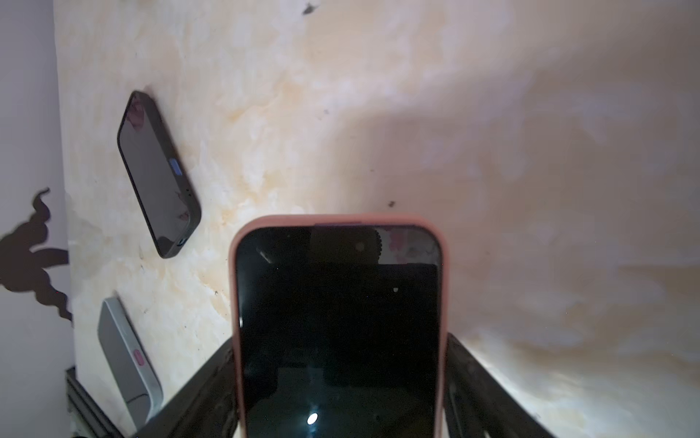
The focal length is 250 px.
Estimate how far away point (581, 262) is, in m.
0.089
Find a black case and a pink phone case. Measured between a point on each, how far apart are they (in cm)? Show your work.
Black case: at (151, 111), depth ≈ 23.6 cm
Pink phone case: at (290, 219), depth ≈ 7.7 cm
Offset across the image ≈ 18.9 cm
Depth offset = 23.6 - 7.7 = 15.9 cm
Straight-line distance = √(offset across the image² + depth offset²) = √(18.9² + 15.9²) = 24.7 cm
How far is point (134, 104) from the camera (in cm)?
24.3
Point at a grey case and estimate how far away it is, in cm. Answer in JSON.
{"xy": [135, 376], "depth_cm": 27.8}
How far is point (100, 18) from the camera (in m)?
0.310
